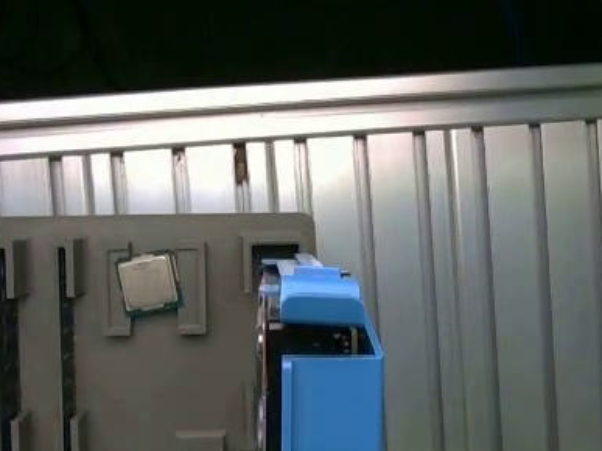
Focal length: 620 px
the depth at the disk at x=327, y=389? 11 cm.
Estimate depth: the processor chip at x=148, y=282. 38 cm.
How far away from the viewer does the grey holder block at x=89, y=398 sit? 39 cm.
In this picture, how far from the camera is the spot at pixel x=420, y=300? 42 cm.
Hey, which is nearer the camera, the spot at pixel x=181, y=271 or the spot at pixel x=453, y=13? The spot at pixel x=181, y=271.
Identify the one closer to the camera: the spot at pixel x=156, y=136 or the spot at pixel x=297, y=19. The spot at pixel x=156, y=136.
